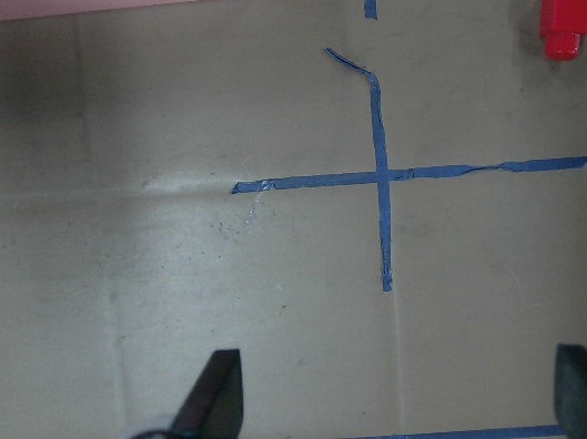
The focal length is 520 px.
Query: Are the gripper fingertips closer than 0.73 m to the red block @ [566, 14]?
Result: Yes.
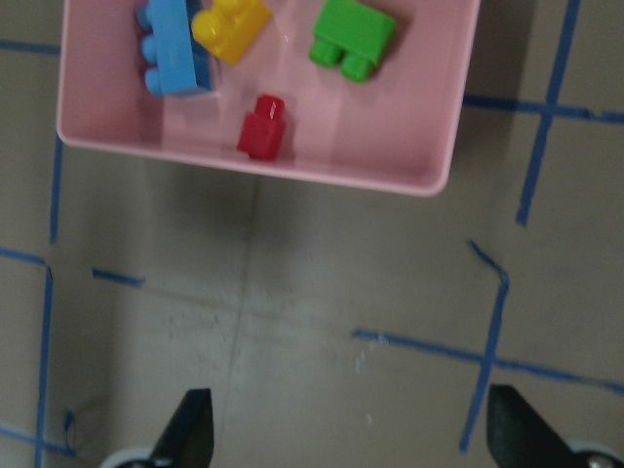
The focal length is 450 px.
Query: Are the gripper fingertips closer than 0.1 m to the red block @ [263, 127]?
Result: No.
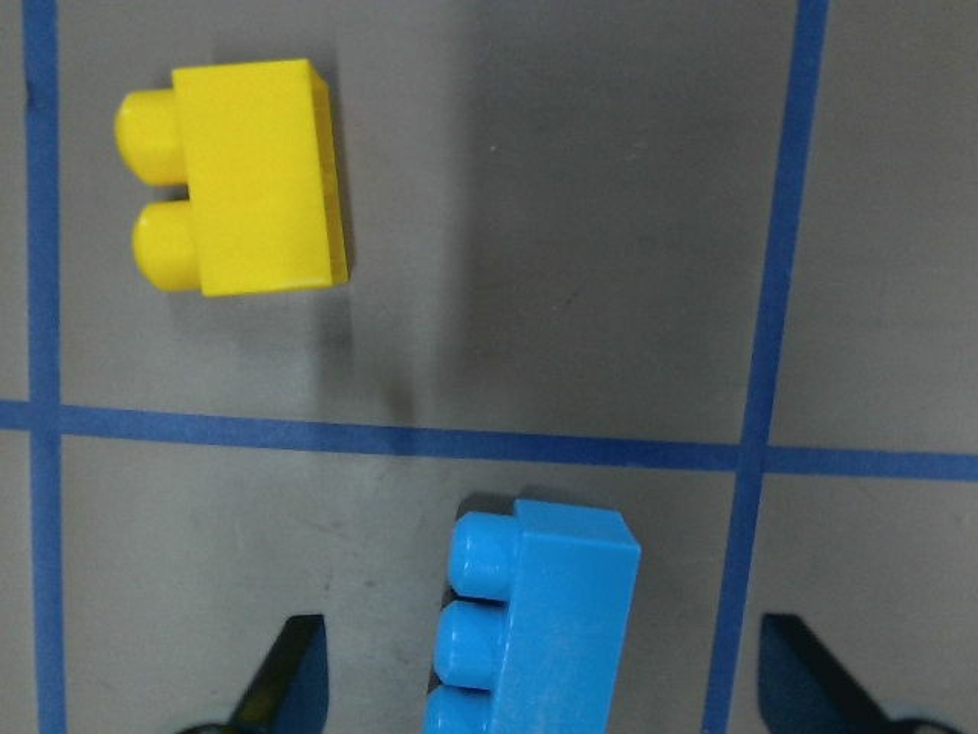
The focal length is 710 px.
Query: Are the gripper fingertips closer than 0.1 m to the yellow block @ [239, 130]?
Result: No.
